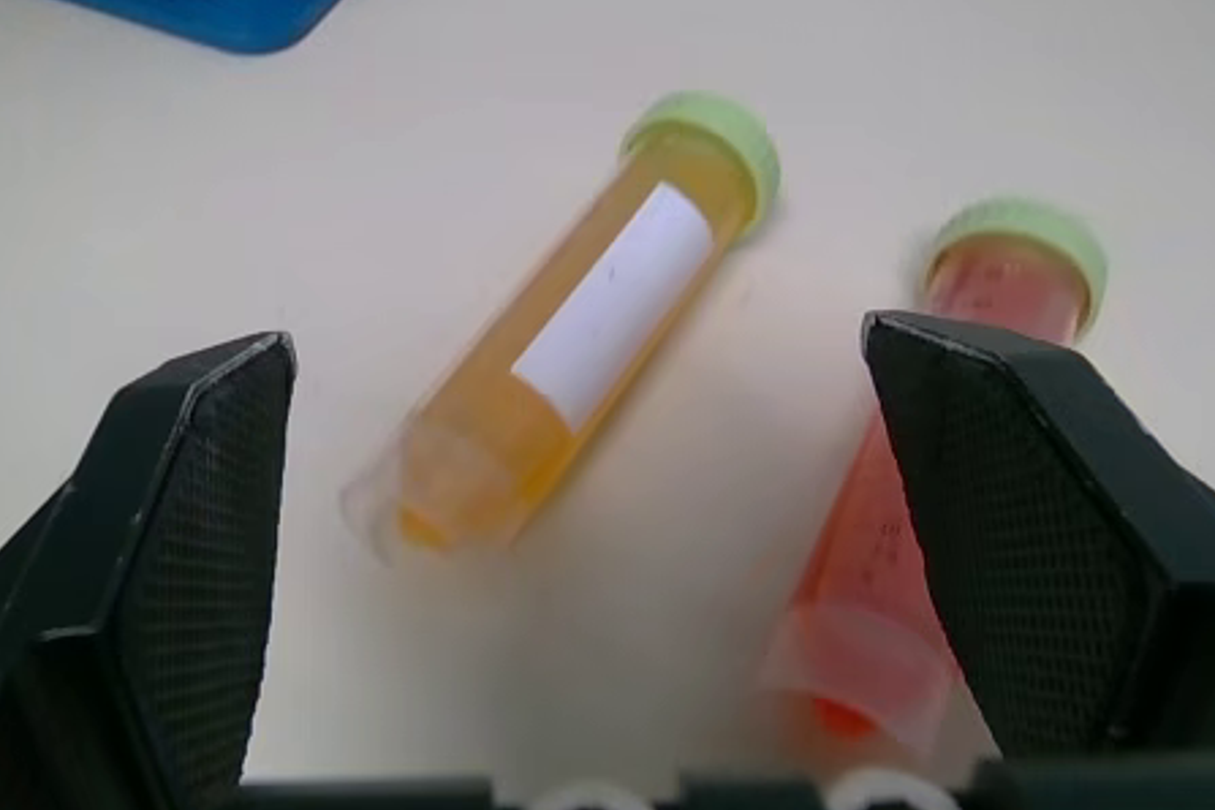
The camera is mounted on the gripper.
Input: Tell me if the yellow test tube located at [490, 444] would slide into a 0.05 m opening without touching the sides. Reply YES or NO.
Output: YES
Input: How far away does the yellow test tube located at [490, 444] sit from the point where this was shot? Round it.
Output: 0.17 m
